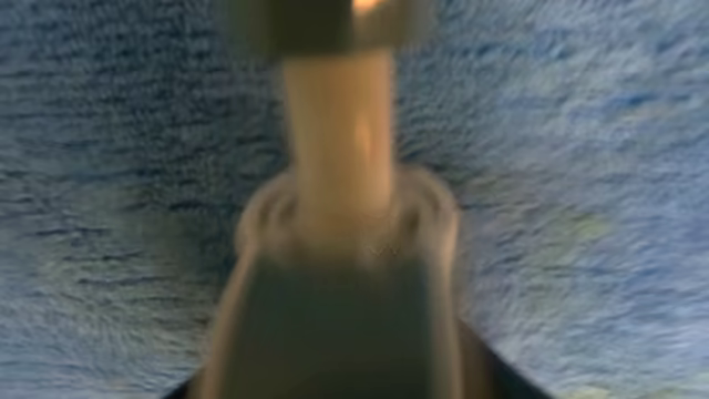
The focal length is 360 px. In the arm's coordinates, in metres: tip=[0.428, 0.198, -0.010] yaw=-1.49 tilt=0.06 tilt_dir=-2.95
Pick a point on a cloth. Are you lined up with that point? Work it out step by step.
Cloth: pixel (552, 95)
Where the gripper would land: (347, 333)
Offset right in the image ≈ 0.036 m
Offset up in the image ≈ 0.063 m
Image right, in the arm's axes = (cos(yaw), sin(yaw)) = (cos(-1.49), sin(-1.49)) = (0.081, -0.997)
Image up, in the arm's axes = (-sin(yaw), cos(yaw)) = (0.997, 0.081)
Move = offset right × image right + offset up × image up = 0.036 × (0.081, -0.997) + 0.063 × (0.997, 0.081) = (0.066, -0.031) m
Goal = tip + move = (0.428, 0.198) + (0.066, -0.031) = (0.494, 0.167) m
Length of the move = √(0.066² + (-0.031)²) = 0.073 m
Lined up (within 0.02 m)? 0.073 ≥ 0.02, so no
